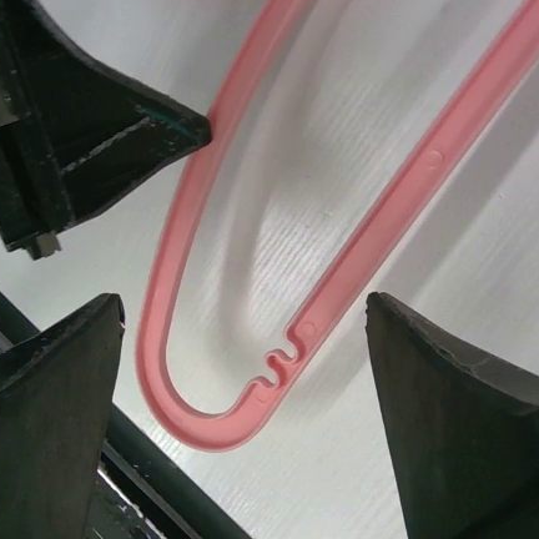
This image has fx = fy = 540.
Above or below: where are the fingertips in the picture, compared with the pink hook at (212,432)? Above
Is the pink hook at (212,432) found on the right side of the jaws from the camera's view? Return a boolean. False
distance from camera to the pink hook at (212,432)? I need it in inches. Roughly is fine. 11
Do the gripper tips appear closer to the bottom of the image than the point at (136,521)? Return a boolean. False
